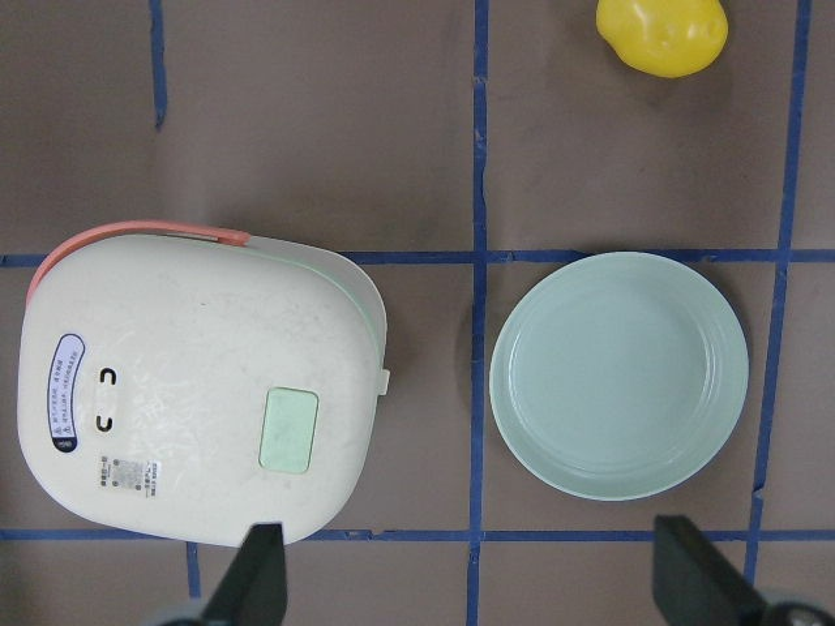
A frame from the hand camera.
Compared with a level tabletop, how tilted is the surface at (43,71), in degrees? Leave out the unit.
0
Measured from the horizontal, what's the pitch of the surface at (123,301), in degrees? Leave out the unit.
9
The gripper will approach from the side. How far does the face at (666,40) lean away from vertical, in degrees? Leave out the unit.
65
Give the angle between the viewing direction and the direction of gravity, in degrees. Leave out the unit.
10
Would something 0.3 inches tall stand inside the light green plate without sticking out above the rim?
Yes.
